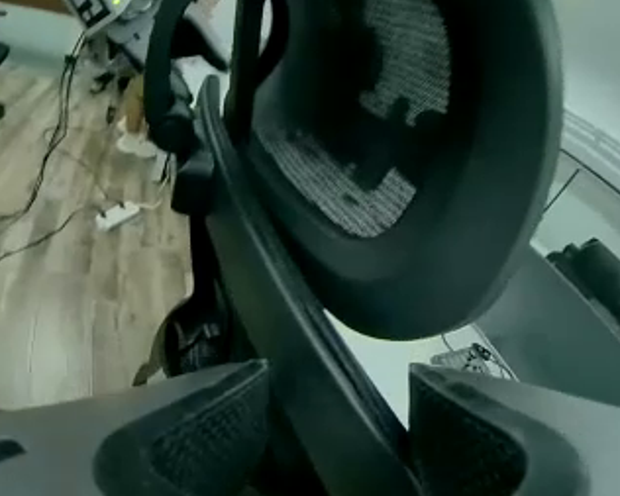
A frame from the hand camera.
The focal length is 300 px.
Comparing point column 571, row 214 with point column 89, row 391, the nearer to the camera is point column 89, row 391.
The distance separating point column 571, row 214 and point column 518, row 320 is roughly 3.18 metres.
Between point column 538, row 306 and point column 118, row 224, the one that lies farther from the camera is point column 118, row 224.
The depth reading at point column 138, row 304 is 1.13 metres.
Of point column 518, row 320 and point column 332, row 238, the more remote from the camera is point column 518, row 320.
